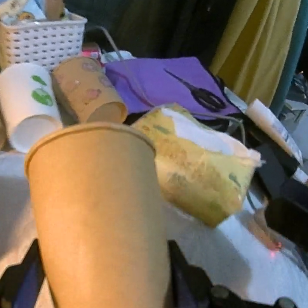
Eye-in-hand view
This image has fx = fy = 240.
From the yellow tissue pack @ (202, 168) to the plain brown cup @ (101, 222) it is five inches.
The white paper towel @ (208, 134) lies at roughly eight inches from the camera.
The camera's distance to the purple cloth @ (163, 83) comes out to fourteen inches.
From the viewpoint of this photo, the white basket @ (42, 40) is nine inches away.
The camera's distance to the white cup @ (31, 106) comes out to eight inches.
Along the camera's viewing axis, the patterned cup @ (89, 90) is nine inches out.
